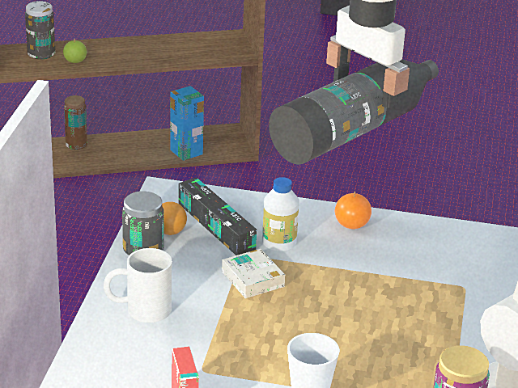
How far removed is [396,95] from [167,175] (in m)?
1.912

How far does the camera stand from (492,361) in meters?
2.099

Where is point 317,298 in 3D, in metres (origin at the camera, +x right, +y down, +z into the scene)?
(0.094, 0.168, 2.216)

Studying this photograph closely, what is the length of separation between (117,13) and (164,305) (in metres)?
2.727

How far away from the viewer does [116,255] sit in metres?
2.297

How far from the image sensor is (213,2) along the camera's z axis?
4.838 metres

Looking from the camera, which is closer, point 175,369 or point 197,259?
point 175,369

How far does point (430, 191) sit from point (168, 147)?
0.755m

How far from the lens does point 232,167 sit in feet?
12.836

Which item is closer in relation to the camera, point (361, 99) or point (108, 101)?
point (361, 99)

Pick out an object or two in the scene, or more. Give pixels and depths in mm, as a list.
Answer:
- ball (174, 217): 2317 mm
- mug (145, 284): 2110 mm

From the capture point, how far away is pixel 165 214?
2317 mm

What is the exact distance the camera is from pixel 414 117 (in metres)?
4.196

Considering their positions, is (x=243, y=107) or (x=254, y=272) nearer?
(x=254, y=272)

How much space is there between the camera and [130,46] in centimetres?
382.1

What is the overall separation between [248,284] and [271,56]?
2383mm

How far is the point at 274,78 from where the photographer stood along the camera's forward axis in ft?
14.362

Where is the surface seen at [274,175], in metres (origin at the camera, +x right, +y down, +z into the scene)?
(0.044, -0.053, 3.888)
